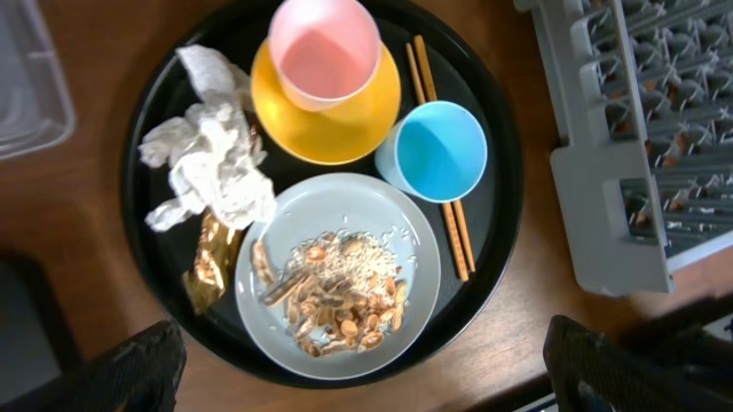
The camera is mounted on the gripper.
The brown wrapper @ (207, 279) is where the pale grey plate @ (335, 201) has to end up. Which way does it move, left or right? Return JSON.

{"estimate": "left"}

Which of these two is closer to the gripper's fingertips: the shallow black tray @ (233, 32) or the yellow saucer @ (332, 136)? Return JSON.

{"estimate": "yellow saucer"}

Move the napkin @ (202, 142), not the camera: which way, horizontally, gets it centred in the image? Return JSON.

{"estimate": "right"}

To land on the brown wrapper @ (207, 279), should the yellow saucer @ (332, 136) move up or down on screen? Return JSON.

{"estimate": "down"}

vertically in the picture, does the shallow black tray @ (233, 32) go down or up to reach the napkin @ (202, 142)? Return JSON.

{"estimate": "down"}

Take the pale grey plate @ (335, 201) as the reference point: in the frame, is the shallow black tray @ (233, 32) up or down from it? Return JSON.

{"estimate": "up"}

